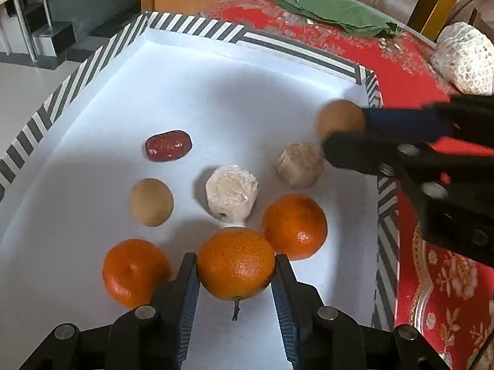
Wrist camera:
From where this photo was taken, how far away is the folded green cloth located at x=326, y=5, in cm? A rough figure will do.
34 cm

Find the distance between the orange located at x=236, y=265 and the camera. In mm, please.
103 mm

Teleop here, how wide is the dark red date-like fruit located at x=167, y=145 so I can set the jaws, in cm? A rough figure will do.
2 cm

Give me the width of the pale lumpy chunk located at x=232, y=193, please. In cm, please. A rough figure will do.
3 cm

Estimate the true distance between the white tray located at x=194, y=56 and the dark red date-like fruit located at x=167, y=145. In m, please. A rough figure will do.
0.12 m

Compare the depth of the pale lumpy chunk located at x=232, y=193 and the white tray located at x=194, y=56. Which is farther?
the white tray

